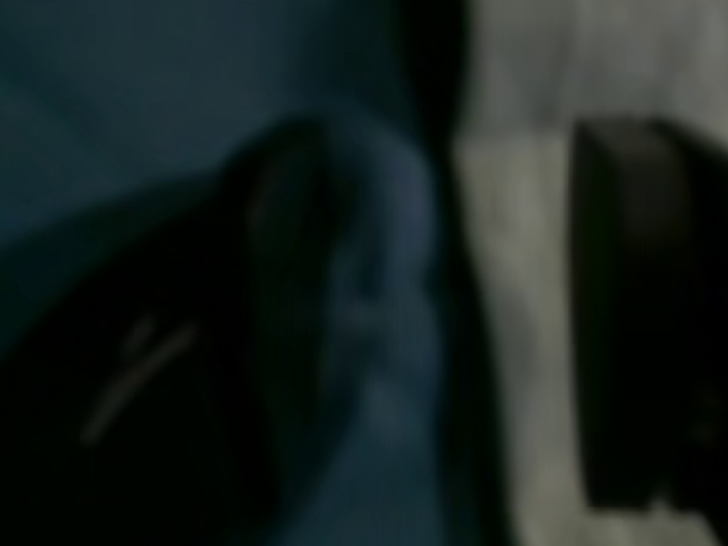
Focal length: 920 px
<question>Range to the point at <348, 338>? Roughly is fine. Reply in plain English.</question>
<answer>12 centimeters or so.</answer>
<question>How far is the point at <236, 155> from me, looking through this camera? Roughly is fine. Reply in plain English.</question>
<answer>That's 11 centimeters.</answer>
<question>depth from camera for the point at <204, 56>
Roughly is fine. Reply in plain English.</question>
<answer>It's roughly 11 centimeters from the lens.</answer>
<question>Is the point at <138, 224> less than 6 centimeters out from the lens?</question>
<answer>No</answer>
